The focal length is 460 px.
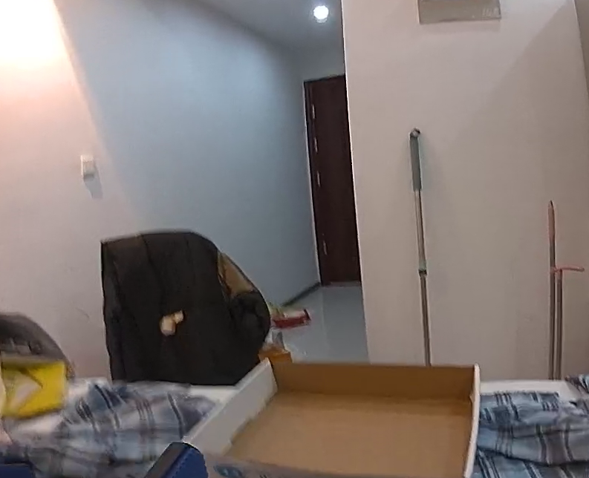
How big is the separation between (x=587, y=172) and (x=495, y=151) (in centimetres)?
35.6

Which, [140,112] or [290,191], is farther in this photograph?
[290,191]

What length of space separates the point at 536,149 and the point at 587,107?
0.877 feet

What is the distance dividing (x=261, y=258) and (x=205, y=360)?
216.4cm

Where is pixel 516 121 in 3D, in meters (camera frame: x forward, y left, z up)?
(1.523, -0.795, 0.467)

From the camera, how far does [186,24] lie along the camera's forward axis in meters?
2.84

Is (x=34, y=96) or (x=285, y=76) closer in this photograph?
(x=34, y=96)

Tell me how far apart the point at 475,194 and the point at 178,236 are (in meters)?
1.11

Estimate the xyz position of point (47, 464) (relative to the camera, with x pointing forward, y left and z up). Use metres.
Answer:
(0.361, 0.255, -0.199)

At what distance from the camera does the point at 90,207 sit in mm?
2101

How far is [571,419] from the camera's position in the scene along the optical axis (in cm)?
31.6

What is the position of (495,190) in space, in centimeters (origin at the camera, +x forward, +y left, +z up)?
(158.0, -73.5, 19.9)

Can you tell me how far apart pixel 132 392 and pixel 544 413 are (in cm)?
50.3

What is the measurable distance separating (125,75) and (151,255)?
1.29 m

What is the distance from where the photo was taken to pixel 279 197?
13.264 ft

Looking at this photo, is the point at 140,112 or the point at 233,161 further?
the point at 233,161

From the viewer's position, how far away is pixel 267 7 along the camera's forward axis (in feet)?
10.64

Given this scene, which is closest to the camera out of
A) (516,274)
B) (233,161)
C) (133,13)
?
(516,274)

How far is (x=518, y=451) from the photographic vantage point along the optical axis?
1.057ft

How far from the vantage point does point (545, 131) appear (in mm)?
1478

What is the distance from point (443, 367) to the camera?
432mm

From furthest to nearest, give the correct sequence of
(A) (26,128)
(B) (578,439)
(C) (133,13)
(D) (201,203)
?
(D) (201,203), (C) (133,13), (A) (26,128), (B) (578,439)

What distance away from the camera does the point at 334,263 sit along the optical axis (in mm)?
4659
